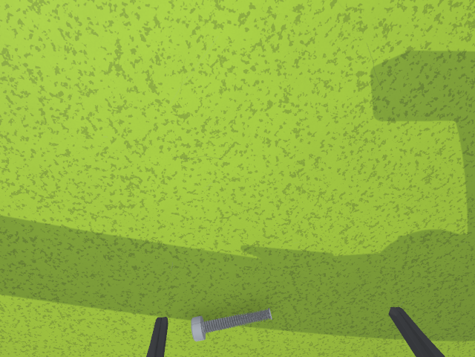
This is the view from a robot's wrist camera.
TCP vertical move in camera frame for the bolt: down
TCP vertical move in camera frame for pixel (x=456, y=152): up
TCP vertical move in camera frame for pixel (x=10, y=77): up
fingertips → pixel (x=352, y=293) (cm): 11.9
the bolt lateral side relative to the gripper: left
fingers to the bolt forward along the gripper's pointing direction (cm): 5.5
pixel (x=10, y=77) offset from gripper (L/R) (cm; count right as positive): -11.2
